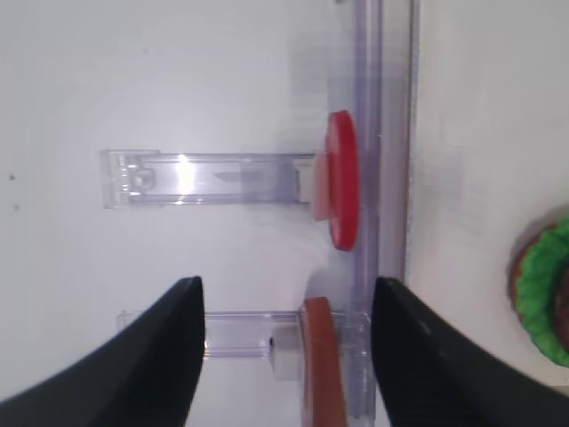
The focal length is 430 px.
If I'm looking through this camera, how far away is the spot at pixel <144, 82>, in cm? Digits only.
28.4
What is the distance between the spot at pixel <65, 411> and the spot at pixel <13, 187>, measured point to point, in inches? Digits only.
11.0
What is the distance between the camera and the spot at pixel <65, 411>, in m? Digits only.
0.061
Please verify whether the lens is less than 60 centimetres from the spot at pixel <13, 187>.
yes
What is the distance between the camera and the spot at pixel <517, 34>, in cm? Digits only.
28.5
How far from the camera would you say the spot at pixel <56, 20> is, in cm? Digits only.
27.6
